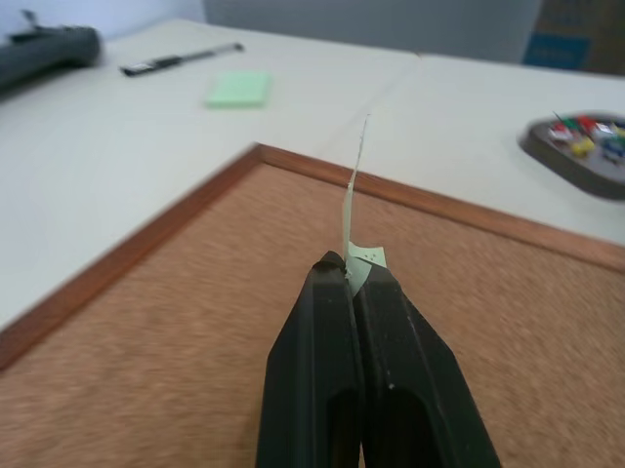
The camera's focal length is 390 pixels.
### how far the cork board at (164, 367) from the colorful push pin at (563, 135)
0.295 m

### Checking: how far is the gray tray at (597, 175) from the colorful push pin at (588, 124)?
0.074 m

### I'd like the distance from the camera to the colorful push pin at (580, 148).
0.260 m

